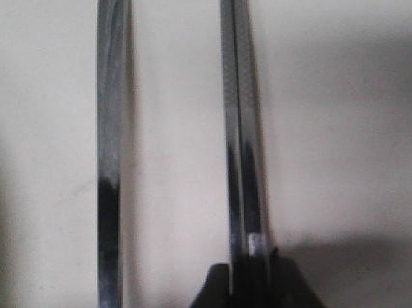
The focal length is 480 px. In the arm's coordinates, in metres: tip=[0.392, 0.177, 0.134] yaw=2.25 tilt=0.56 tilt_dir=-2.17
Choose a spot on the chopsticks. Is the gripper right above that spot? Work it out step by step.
Chopsticks: pixel (240, 111)
Spot straight below the gripper: (258, 297)
Error right in the image ≈ -0.005 m
Error up in the image ≈ 0.051 m
Image right, in the arm's axes = (cos(yaw), sin(yaw)) = (cos(2.25), sin(2.25)) = (-0.628, 0.778)
Image up, in the arm's axes = (-sin(yaw), cos(yaw)) = (-0.778, -0.628)
Move = error right · image right + error up · image up = -0.005 · (-0.628, 0.778) + 0.051 · (-0.778, -0.628) = (-0.037, -0.036) m
New position = tip + move = (0.392, 0.177) + (-0.037, -0.036) = (0.355, 0.141) m
Distance to move = √((-0.037)² + (-0.036)²) = 0.052 m
Lined up (within 0.02 m)? 0.052 ≥ 0.02, so no
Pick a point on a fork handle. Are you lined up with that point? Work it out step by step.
Fork handle: pixel (109, 180)
Spot straight below the gripper: (258, 297)
Error right in the image ≈ -0.043 m
Error up in the image ≈ 0.033 m
Image right, in the arm's axes = (cos(yaw), sin(yaw)) = (cos(2.25), sin(2.25)) = (-0.628, 0.778)
Image up, in the arm's axes = (-sin(yaw), cos(yaw)) = (-0.778, -0.628)
Move = error right · image right + error up · image up = -0.043 · (-0.628, 0.778) + 0.033 · (-0.778, -0.628) = (0.001, -0.054) m
New position = tip + move = (0.392, 0.177) + (0.001, -0.054) = (0.393, 0.123) m
Distance to move = √(0.001² + (-0.054)²) = 0.054 m
Lined up (within 0.02 m)? 0.054 ≥ 0.02, so no
